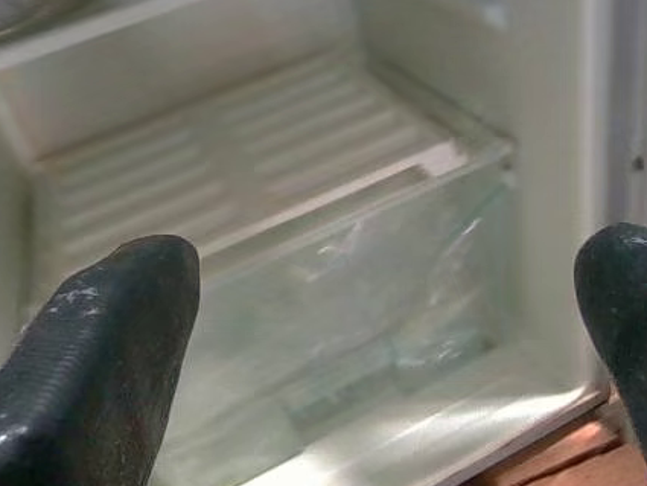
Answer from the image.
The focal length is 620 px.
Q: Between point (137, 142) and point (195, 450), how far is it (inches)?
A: ~11.0 in
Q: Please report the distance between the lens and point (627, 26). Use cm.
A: ~32.5 cm
